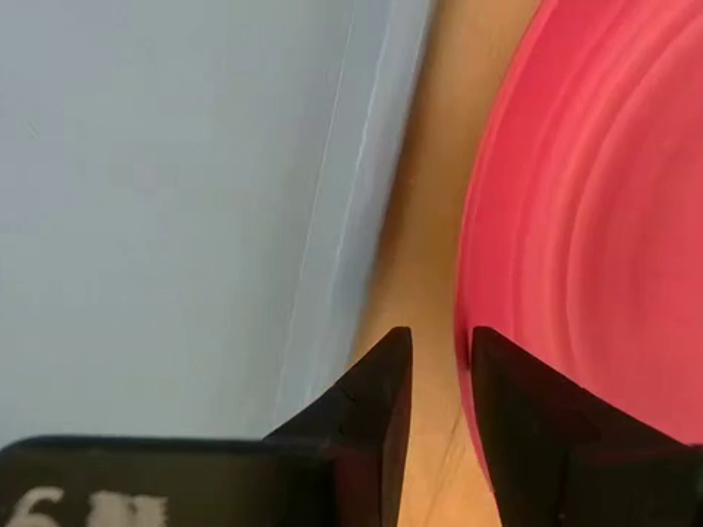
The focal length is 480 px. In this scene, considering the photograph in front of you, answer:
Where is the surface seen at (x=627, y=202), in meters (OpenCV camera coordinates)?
(0.076, -0.017, 0.124)

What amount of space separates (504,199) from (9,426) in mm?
184

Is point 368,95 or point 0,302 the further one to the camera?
point 0,302

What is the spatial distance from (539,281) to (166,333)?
11.7cm

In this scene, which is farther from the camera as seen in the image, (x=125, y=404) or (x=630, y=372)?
(x=125, y=404)

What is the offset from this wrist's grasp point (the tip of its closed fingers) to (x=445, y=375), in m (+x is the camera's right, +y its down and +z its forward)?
(0.009, 0.015, 0.039)

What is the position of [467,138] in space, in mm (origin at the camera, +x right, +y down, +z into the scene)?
(33, -35, 132)

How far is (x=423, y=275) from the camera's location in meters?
0.141

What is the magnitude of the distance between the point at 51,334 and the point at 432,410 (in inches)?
5.03

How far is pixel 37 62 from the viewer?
14.7 cm

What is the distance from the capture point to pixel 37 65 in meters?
0.148

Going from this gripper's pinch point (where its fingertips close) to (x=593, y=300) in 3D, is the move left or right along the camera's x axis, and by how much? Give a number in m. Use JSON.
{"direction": "right", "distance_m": 0.049}

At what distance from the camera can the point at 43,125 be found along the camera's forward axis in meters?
0.151

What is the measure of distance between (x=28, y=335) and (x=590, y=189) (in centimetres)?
18.3

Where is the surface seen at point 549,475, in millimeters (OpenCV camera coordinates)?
(26, 28, 59)

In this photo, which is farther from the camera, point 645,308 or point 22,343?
point 22,343

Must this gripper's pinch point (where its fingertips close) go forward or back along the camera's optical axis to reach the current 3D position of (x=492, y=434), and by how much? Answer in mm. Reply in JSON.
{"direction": "back", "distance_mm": 24}

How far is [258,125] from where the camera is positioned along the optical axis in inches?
5.51

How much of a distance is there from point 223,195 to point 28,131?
0.063m

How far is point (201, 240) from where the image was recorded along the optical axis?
150 millimetres

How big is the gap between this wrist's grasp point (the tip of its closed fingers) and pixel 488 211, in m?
0.044

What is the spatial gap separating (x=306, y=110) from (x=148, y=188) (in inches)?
2.13

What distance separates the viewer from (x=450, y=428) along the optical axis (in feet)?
0.491

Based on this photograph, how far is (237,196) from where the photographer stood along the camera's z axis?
0.145 m

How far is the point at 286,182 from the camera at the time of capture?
0.465ft
